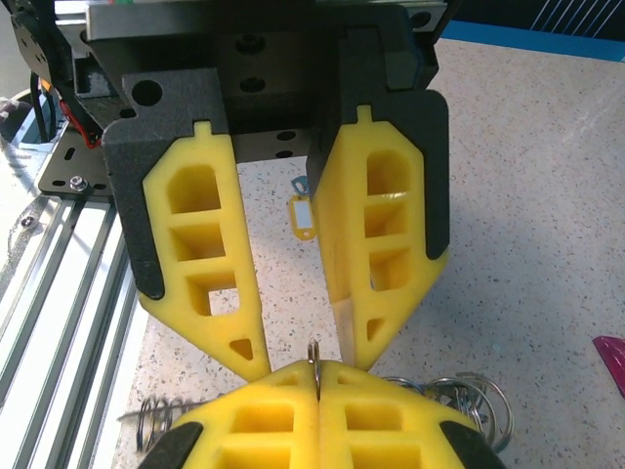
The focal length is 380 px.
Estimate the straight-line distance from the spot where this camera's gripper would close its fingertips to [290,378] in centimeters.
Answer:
1.4

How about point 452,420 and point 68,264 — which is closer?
point 452,420

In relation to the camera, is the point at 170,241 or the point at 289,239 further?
the point at 289,239

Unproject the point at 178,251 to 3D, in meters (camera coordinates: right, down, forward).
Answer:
(-0.030, 0.003, 0.085)

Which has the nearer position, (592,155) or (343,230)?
(343,230)

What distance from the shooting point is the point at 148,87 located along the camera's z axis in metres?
0.084

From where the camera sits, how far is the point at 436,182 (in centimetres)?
9.1

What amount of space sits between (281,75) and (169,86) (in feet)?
0.093

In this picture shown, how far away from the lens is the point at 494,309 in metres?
0.333

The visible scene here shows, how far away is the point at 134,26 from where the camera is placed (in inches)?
3.14

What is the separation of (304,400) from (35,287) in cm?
30.8

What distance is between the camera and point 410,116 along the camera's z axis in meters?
0.088

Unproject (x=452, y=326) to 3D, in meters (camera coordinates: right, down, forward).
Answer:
(0.116, 0.074, 0.319)

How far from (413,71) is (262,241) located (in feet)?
0.865

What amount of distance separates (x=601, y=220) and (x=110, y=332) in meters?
0.483

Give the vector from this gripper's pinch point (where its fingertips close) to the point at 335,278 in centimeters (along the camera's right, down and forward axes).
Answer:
(0.5, -2.3, 1.5)

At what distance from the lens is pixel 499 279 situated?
34.9 centimetres

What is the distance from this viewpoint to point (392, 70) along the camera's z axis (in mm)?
87

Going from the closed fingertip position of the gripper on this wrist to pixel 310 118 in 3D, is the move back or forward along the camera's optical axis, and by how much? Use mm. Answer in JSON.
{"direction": "forward", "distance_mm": 29}

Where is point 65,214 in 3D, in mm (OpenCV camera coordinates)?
(-215, -21, 329)

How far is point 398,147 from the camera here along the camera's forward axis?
0.089 m

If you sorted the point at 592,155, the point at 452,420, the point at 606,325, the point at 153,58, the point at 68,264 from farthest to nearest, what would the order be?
the point at 592,155
the point at 606,325
the point at 68,264
the point at 153,58
the point at 452,420

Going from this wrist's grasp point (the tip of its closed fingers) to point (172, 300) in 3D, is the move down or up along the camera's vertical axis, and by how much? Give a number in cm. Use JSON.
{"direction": "up", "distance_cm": 2.1}

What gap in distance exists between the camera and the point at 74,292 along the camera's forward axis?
0.969 feet

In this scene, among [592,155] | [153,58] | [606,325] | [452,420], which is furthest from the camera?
[592,155]

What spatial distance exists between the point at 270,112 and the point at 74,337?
0.838 ft

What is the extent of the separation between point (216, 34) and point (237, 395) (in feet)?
0.245
